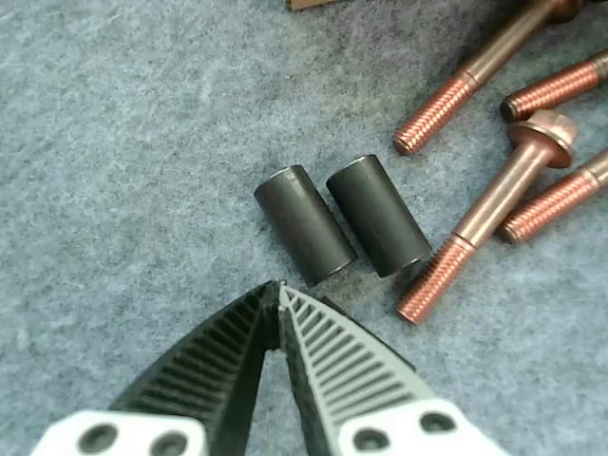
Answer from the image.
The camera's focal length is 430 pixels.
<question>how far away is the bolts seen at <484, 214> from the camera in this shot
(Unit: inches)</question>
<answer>5.0 inches.</answer>
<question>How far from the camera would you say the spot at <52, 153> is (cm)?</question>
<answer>14.7 centimeters.</answer>
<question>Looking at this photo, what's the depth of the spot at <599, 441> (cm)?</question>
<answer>12.5 centimeters.</answer>
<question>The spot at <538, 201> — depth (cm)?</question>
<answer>12.8 centimeters.</answer>
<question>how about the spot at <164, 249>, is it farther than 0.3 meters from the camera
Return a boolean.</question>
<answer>False</answer>
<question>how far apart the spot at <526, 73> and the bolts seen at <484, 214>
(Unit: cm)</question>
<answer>5.1 centimeters.</answer>
